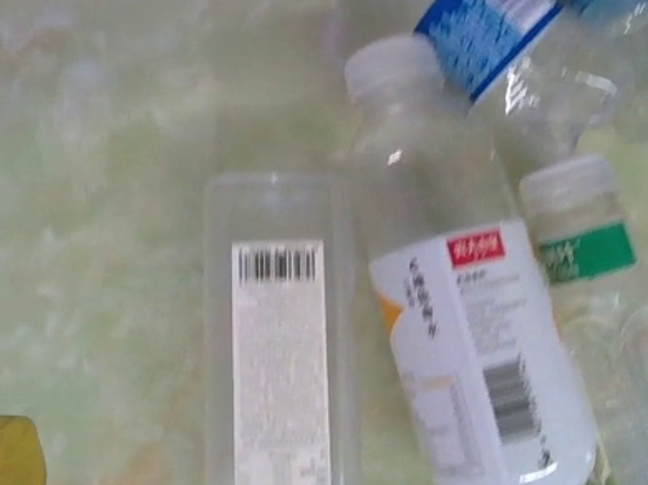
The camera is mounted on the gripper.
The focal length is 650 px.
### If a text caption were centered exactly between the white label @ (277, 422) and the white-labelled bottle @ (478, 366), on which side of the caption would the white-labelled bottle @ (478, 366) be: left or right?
right

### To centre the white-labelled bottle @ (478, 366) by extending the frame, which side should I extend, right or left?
right

